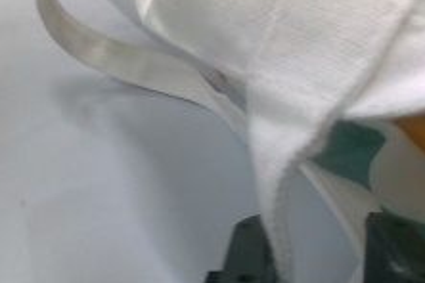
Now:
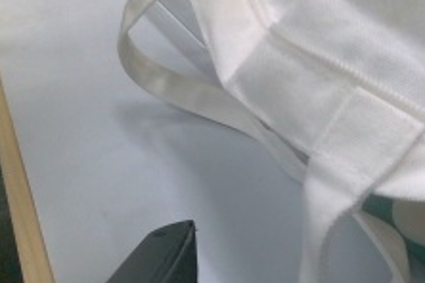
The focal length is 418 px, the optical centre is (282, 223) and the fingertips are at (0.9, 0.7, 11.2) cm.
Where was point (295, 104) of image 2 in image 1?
[218, 10]
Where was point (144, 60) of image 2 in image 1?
[76, 25]
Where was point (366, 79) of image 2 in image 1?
out of view
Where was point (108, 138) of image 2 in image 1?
[40, 116]
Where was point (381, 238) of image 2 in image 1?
[344, 207]
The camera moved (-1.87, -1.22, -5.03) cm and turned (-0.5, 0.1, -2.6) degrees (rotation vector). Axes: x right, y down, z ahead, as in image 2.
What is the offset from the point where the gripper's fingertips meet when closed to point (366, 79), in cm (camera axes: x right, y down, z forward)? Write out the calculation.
In image 1: out of view, so can't triangulate
Depth: about 10.7 cm
Right of the camera = (x - centre x) * depth / focal length = (366 - 282) * 10.7 / 418 = 2.2 cm
Down from the camera = (y - centre y) * depth / focal length = (79 - 223) * 10.7 / 418 = -3.7 cm
Offset = (right, down, depth) - fingertips = (2.2, -3.7, 10.7) - (0.9, 0.7, 11.2) = (1.3, -4.4, -0.5) cm
Between the fingers? no
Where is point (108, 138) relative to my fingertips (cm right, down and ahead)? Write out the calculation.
In image 1: (40, 116)
Lens distortion: small
With the camera's turn undone = (40, 116) rotated by (0.5, -0.1, 2.6) degrees = (44, 101)
Parallax in x = 44 - 108 = -64 px
Pixels from centre = 44 - 282 = -238 px
Depth = (focal length * move right - pixels from centre * move ahead) / parallax = (418 * (-1.87) - (-238) * (-5.03)) / (-64) = (-781.66 - 1197.14) / (-64) = -1978.8 / (-64) = 30.9 cm
Right of the camera = (x - centre x) * depth / focal length = (108 - 282) * 30.9 / 418 = -12.9 cm
Down from the camera = (y - centre y) * depth / focal length = (138 - 223) * 30.9 / 418 = -6.3 cm
Offset = (right, down, depth) - fingertips = (-12.9, -6.3, 30.9) - (0.9, 0.7, 11.2) = (-13.8, -7.0, 19.7) cm
Between the fingers? no
